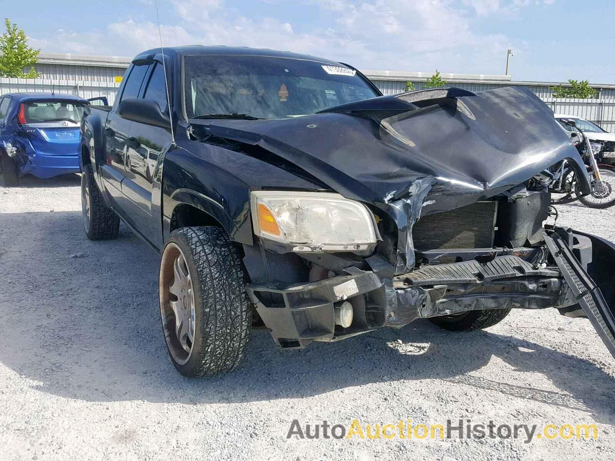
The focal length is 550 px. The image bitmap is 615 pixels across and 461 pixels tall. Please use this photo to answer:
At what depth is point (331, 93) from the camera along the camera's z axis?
3.88 m

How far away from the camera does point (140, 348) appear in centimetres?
327

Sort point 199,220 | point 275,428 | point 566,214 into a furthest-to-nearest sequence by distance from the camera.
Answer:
point 566,214
point 199,220
point 275,428

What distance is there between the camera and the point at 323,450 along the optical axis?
229cm

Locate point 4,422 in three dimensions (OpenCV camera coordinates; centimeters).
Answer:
(-135, 85, 246)

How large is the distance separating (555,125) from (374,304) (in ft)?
4.64

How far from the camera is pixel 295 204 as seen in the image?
226 centimetres

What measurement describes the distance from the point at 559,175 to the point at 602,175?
796 cm

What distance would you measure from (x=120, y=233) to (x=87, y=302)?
2336mm

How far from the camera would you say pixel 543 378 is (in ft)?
9.78

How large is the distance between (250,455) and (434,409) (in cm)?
92

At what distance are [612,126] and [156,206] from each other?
26075 millimetres

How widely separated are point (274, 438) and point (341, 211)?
39.8 inches

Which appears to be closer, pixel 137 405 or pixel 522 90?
pixel 137 405

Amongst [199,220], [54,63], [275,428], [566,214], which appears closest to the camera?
[275,428]

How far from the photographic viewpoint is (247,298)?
2.60 m

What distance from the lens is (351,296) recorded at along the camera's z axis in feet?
7.58

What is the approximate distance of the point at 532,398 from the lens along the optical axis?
2.74m

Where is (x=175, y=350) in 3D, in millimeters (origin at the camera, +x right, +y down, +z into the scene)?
(-711, 645, 2969)

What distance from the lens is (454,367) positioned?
308 cm

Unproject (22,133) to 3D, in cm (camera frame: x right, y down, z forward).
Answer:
(-491, -167, 952)

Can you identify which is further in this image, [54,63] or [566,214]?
[54,63]

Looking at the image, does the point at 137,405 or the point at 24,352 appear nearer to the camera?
the point at 137,405
